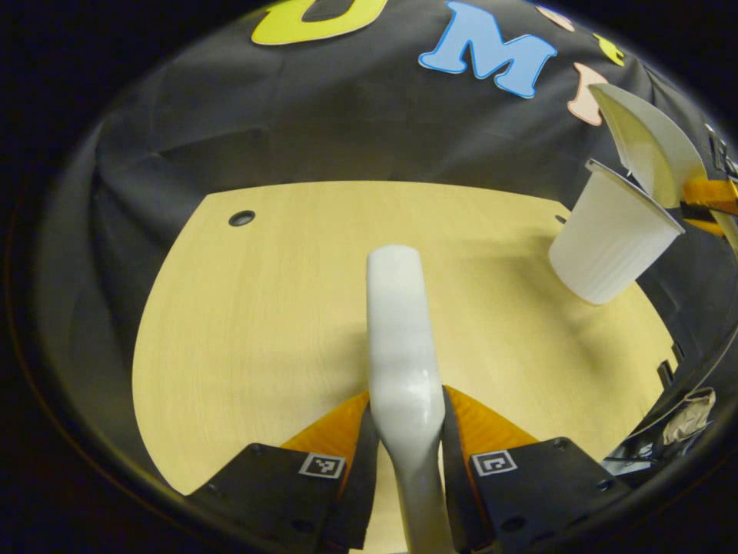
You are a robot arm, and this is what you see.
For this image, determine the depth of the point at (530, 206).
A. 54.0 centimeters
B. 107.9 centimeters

A

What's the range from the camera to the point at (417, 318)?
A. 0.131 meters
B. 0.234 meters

A

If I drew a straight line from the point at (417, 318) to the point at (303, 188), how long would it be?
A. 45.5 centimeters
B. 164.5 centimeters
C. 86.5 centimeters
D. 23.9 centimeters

A

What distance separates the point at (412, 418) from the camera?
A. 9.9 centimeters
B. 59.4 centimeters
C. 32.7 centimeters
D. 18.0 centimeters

A

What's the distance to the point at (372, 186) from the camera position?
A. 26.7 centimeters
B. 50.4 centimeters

B

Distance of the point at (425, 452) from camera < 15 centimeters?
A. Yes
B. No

A

